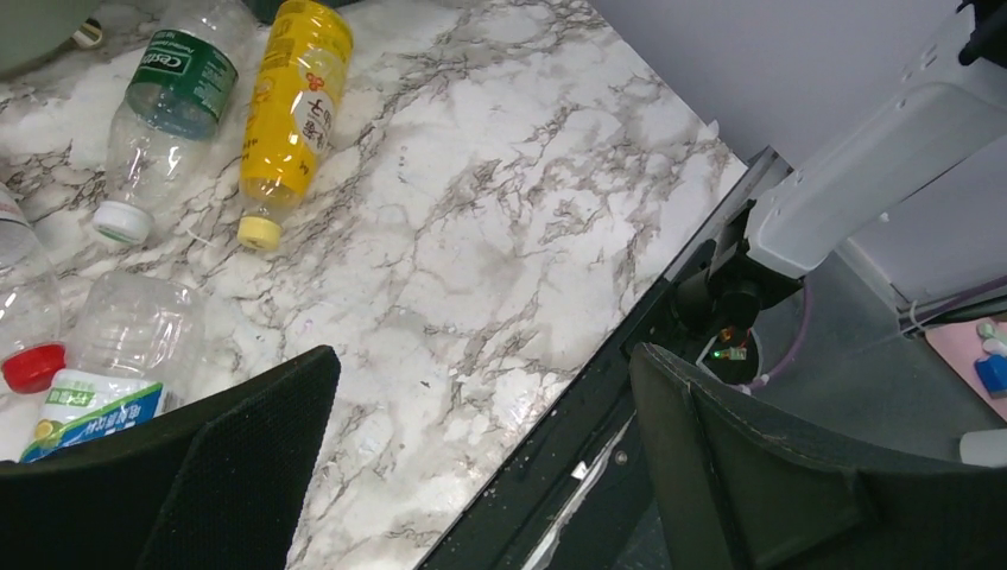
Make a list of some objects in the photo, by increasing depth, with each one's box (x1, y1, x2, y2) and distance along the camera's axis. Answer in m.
clear plastic bottle: [21, 271, 204, 462]; 0.315 m
clear plastic bottle: [94, 0, 255, 245]; 0.373 m
yellow plastic bottle: [238, 0, 354, 251]; 0.411 m

